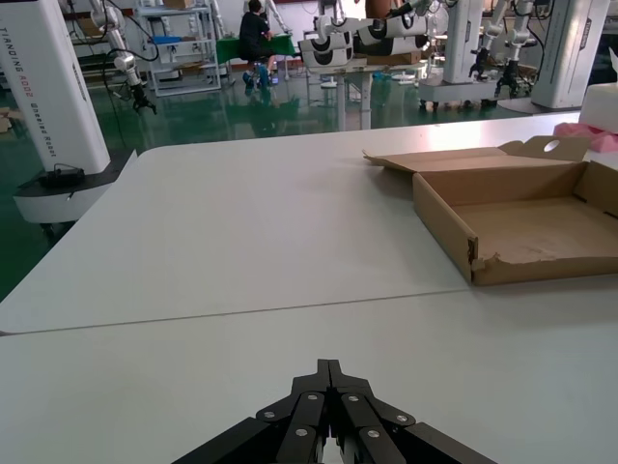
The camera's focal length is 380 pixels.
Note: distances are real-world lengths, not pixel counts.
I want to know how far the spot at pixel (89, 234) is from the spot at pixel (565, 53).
334.8 cm
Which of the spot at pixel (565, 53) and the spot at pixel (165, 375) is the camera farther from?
The spot at pixel (565, 53)
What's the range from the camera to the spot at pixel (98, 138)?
196.5 cm
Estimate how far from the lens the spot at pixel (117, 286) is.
40.8 cm
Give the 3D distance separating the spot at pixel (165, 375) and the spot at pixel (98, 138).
202.1 cm
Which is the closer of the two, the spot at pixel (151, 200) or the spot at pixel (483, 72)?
The spot at pixel (151, 200)
